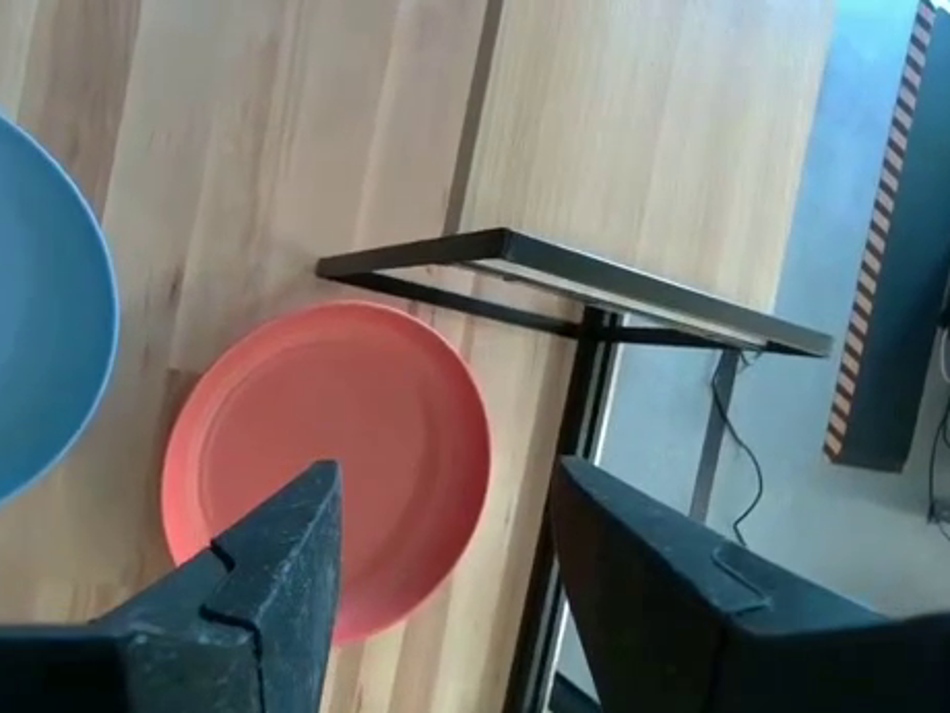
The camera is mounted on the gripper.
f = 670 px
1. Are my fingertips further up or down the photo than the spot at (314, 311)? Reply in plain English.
In the photo, the fingertips appear further down.
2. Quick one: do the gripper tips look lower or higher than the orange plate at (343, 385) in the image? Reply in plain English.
The gripper tips are lower in the image.
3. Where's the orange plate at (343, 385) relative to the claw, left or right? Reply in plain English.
With respect to the fingers, the orange plate at (343, 385) is located on the left.
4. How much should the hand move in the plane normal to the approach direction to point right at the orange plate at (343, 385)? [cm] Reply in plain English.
Aligning the claw with the orange plate at (343, 385) in the gripper's frame takes 3.8 centimetres to the left and 9.0 centimetres down.
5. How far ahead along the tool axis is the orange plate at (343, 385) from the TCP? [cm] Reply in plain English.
Along the gripper's pointing direction, the orange plate at (343, 385) lies ahead of the fingertips by 27.2 centimetres.
